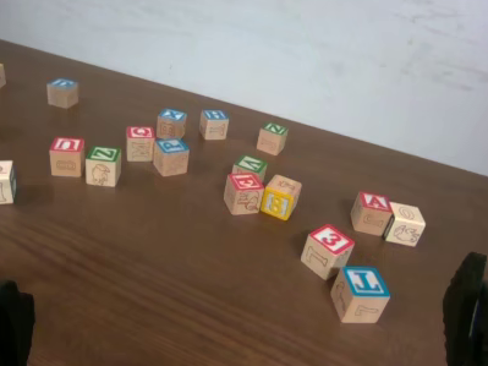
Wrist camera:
Input: Tell me if the cube seen at [360, 290] is wider than 10 centimetres.
a) Yes
b) No
Output: b
Input: Let me know the depth of the cube seen at [360, 290].
a) 30 centimetres
b) 76 centimetres
c) 47 centimetres
Output: a
